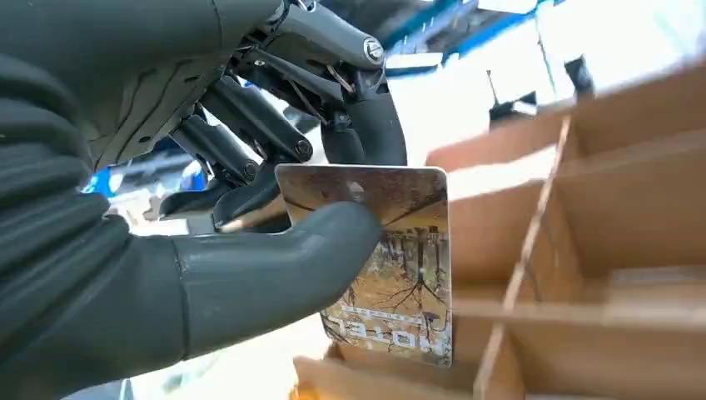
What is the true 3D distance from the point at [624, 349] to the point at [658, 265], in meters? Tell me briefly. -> A string stretched from the point at [624, 349] to the point at [658, 265] would measure 0.086 m.
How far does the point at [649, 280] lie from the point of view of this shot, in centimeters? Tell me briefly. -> The point at [649, 280] is at a depth of 15.0 cm.
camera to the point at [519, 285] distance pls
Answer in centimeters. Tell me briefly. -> From where the picture was taken, the point at [519, 285] is about 12.2 cm away.
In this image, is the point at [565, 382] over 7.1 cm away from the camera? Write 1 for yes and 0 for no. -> 1
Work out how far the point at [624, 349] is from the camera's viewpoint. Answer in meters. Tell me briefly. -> From the lens, the point at [624, 349] is about 0.090 m away.
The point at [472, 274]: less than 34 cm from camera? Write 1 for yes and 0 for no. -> 1
